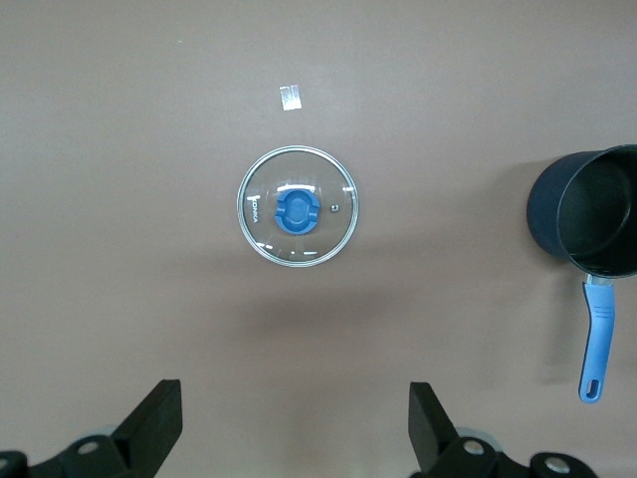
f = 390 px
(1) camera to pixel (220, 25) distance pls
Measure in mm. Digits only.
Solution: 500
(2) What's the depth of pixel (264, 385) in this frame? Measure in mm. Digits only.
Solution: 601
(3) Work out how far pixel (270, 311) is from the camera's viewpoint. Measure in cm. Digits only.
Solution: 58
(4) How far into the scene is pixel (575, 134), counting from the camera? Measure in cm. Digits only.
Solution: 54
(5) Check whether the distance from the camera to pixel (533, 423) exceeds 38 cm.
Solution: yes
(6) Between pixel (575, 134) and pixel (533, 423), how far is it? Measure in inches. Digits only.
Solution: 18
